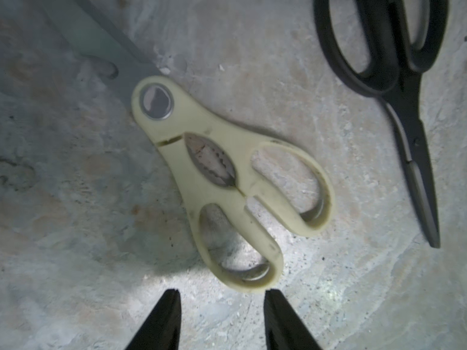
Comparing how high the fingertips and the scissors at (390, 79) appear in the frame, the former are lower.
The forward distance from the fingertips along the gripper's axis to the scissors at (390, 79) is 0.066 metres.
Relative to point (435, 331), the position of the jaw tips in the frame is higher.
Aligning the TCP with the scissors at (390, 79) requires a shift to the right.
